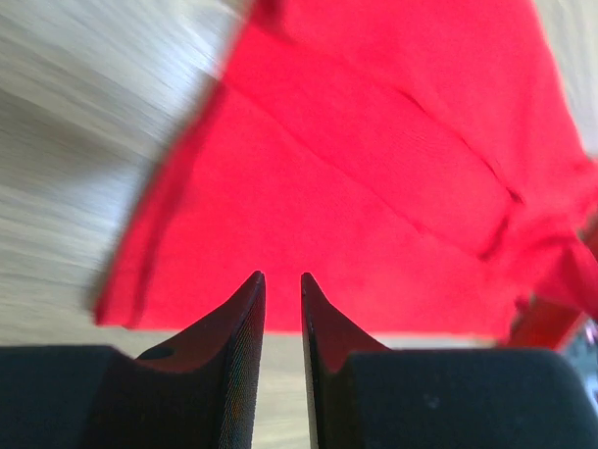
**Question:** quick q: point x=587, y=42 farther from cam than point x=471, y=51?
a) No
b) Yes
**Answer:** b

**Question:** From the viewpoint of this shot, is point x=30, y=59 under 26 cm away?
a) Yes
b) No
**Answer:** a

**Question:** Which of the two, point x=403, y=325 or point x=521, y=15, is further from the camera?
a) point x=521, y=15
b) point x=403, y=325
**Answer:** b

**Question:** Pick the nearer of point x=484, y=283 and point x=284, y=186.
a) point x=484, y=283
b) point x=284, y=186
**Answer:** b

